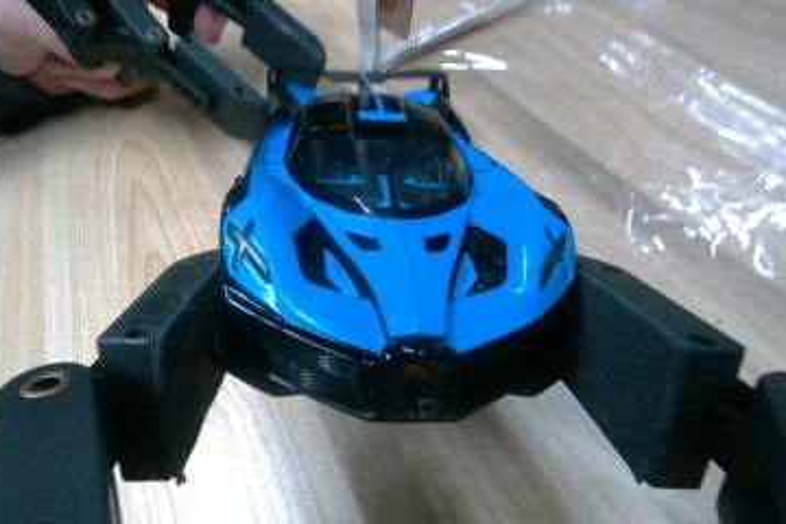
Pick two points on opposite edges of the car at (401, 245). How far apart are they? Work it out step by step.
Actual size ≈ 6.5 cm
Endpoints: (220, 237), (576, 254)
Size in the image = sqrt((576 - 220)^2 + (254 - 237)^2) = 356 px
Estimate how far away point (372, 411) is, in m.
0.07
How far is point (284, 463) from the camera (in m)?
0.13
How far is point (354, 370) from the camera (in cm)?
7.1
